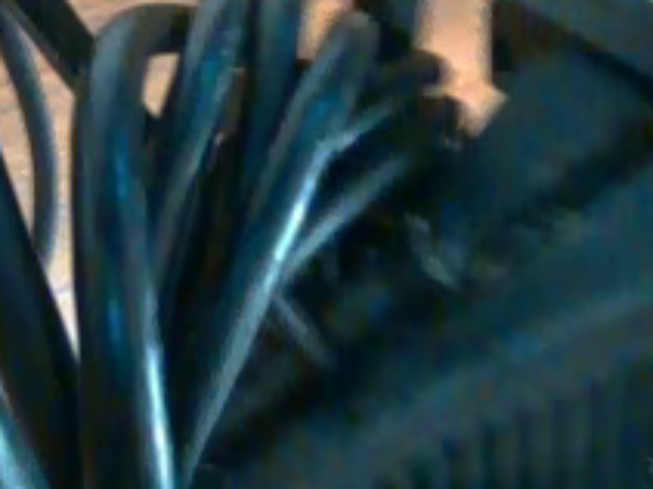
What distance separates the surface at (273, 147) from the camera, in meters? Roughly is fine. 0.11 m from the camera.
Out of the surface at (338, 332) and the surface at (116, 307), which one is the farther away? My answer is the surface at (338, 332).
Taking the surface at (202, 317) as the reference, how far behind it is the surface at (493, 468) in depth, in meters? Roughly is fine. Around 0.03 m deeper.
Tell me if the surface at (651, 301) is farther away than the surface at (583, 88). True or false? false
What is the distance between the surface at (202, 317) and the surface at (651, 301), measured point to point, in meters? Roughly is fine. Approximately 0.05 m.
